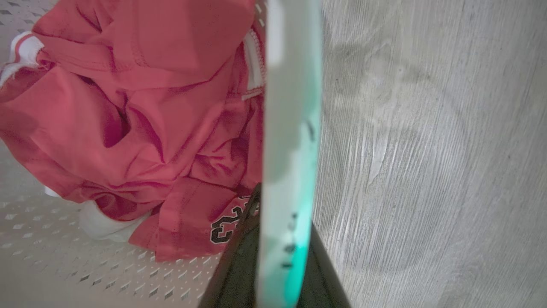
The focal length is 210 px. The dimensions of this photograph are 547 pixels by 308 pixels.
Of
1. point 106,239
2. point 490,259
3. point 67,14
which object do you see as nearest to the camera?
point 67,14

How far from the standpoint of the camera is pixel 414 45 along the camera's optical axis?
0.218 meters

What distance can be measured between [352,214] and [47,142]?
13.05 inches

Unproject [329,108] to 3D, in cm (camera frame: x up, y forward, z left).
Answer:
(5.2, 24.7, -6.8)

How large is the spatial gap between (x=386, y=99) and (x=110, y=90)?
27.1 cm

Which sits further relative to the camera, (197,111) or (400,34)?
(400,34)

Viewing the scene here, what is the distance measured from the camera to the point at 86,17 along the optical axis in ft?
0.550

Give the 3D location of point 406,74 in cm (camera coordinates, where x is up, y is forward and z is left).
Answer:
(8.5, 22.5, -14.6)

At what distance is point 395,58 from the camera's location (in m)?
0.224

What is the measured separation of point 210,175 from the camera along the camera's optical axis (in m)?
0.199

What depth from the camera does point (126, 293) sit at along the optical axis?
0.538ft

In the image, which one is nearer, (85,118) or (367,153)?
(85,118)

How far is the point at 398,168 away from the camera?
0.246 m

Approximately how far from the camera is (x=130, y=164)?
0.185 meters

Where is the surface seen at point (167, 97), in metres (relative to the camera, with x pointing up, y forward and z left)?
(0.044, 0.169, 0.085)

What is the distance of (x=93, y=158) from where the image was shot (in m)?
0.179

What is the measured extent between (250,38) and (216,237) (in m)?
0.171

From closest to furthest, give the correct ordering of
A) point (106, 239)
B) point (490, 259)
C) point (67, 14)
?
point (67, 14) → point (106, 239) → point (490, 259)

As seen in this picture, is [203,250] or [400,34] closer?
[203,250]

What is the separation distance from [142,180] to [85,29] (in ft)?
0.446

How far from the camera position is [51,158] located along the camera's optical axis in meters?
0.194

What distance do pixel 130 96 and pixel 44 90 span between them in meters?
0.085

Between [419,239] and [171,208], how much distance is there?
0.958 ft
